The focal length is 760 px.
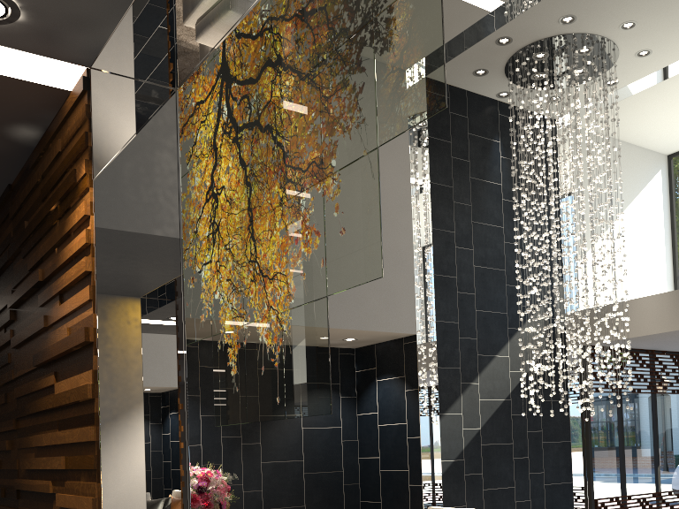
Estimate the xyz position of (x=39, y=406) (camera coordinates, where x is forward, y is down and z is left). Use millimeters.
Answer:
(3077, 608, 1214)

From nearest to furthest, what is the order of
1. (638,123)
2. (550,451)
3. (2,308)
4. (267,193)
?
1. (2,308)
2. (267,193)
3. (550,451)
4. (638,123)

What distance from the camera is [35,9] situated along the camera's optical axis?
246cm

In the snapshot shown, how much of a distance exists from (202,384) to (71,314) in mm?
6028

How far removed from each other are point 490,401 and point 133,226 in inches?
288

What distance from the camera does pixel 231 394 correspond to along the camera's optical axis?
4501 millimetres

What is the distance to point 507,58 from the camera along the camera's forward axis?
9.47 metres

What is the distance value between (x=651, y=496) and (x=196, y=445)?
6.78 m

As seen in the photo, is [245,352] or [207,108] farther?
[207,108]

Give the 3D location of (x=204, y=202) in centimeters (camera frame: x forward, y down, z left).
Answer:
(505, -31, 85)

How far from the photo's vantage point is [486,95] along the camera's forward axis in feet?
34.0

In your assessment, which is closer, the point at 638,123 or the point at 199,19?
the point at 199,19

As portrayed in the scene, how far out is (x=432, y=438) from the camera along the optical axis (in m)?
8.69

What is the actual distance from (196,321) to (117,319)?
2420 mm

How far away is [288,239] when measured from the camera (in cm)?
408

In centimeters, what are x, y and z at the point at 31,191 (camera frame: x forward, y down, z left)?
(341, -25, 130)

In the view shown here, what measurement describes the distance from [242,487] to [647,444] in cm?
615

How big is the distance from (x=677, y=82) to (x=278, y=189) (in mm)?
7673

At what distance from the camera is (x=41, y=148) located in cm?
325

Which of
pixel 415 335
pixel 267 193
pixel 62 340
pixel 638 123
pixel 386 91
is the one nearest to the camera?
pixel 62 340

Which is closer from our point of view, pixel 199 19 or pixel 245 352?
pixel 199 19

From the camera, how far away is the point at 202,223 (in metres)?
5.06

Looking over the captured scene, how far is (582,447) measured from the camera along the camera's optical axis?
10.1 metres
